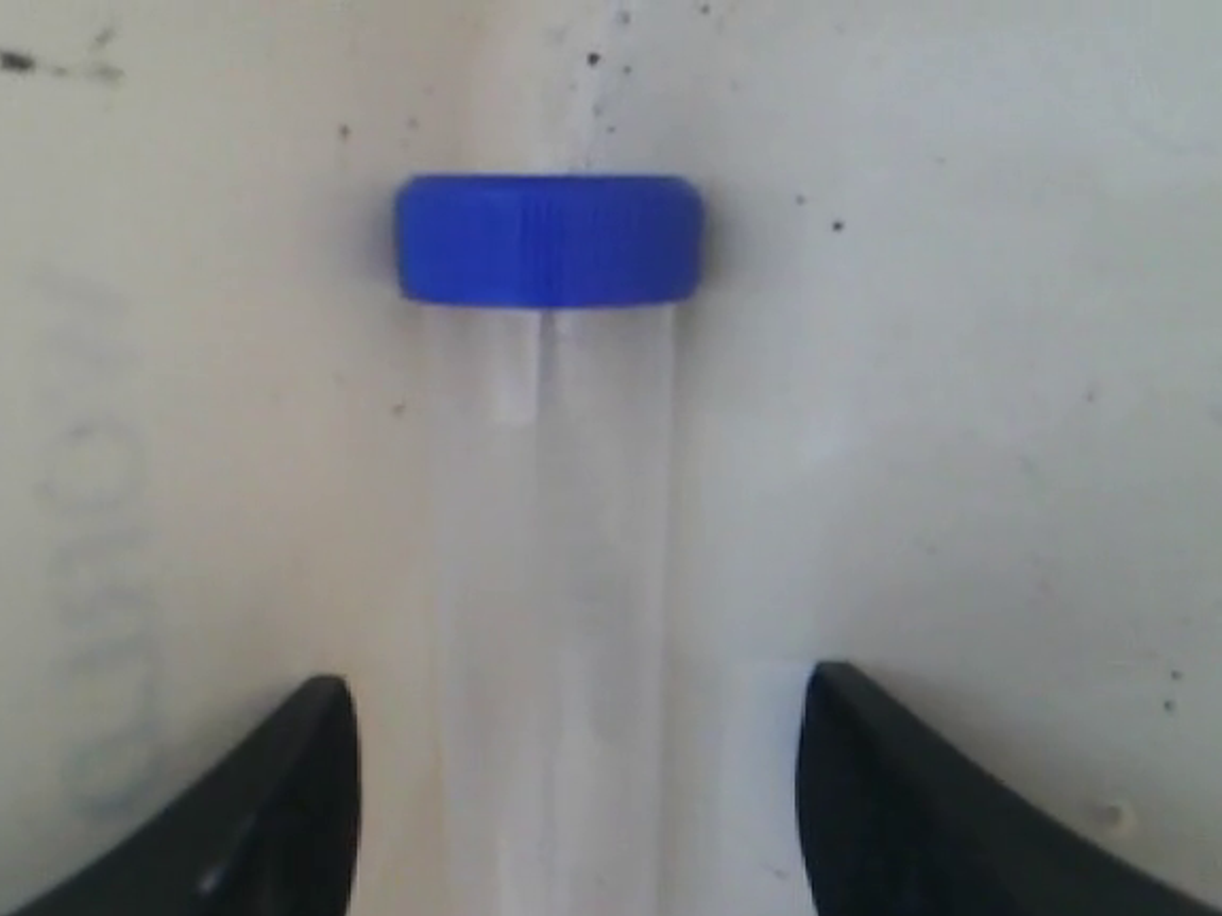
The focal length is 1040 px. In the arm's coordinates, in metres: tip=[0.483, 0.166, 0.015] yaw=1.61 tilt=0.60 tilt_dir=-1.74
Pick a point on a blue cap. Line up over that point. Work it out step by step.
Blue cap: at (485, 243)
Spot straight below the gripper: (588, 731)
Gap right in the image ≈ -0.004 m
Gap up in the image ≈ 0.055 m
Image right, in the arm's axes = (cos(yaw), sin(yaw)) = (cos(1.61), sin(1.61)) = (-0.039, 0.999)
Image up, in the arm's axes = (-sin(yaw), cos(yaw)) = (-0.999, -0.039)
Move = gap right * image right + gap up * image up = -0.004 * (-0.039, 0.999) + 0.055 * (-0.999, -0.039) = (-0.055, -0.006) m
Target = tip + move = (0.483, 0.166) + (-0.055, -0.006) = (0.428, 0.160) m
Length of the move = sqrt((-0.055)^2 + (-0.006)^2) = 0.055 m
Lined up to begin with (within 0.02 m)? 0.055 >= 0.02, so no
